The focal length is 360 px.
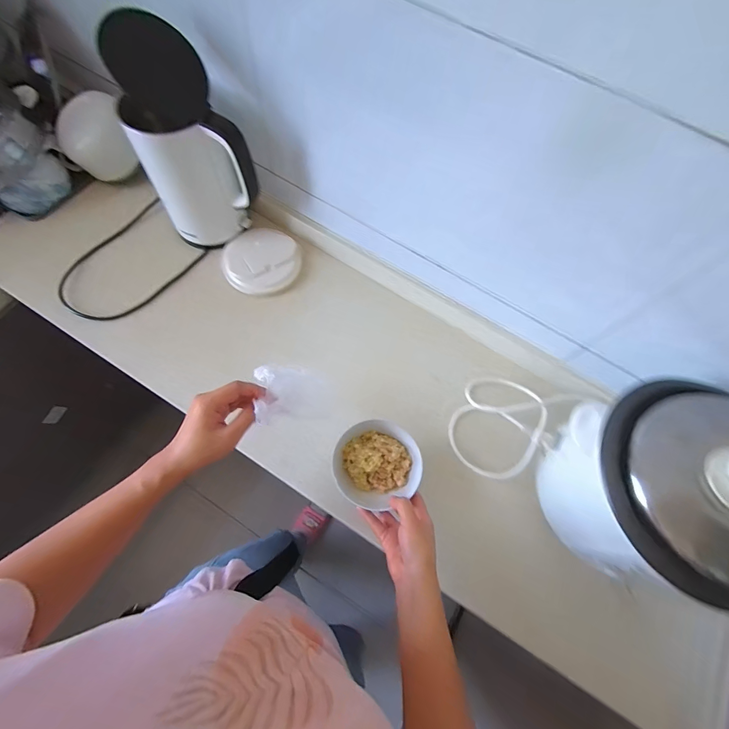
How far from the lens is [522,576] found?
65.9cm

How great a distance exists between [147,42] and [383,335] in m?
0.56

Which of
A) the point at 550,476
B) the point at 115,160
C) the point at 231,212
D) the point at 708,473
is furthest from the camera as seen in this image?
the point at 115,160

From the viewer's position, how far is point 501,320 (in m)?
0.62

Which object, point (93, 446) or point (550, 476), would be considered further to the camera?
point (93, 446)

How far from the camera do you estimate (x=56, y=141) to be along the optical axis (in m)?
0.71

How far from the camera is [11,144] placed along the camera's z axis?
0.64 m

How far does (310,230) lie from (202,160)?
0.678 ft

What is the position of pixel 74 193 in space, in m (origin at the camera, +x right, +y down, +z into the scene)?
(-0.590, -0.348, 0.736)

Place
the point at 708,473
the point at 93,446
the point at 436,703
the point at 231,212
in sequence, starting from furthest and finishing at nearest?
the point at 93,446 → the point at 231,212 → the point at 708,473 → the point at 436,703

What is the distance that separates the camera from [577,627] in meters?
0.59

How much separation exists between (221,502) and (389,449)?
0.85 m

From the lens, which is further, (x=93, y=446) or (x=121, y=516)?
(x=93, y=446)

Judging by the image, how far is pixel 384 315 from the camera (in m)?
0.74

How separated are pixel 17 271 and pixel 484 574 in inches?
41.97

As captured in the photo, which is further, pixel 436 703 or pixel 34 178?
pixel 34 178

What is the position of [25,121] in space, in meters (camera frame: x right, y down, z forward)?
(-0.614, -0.439, 0.653)

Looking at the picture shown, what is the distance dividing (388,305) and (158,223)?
1.655 feet

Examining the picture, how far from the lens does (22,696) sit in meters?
0.17

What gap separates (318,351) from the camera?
726 mm

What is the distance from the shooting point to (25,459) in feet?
3.15

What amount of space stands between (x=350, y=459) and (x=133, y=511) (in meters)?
0.27

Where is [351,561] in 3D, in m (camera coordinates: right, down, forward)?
(-0.042, 0.656, 1.206)
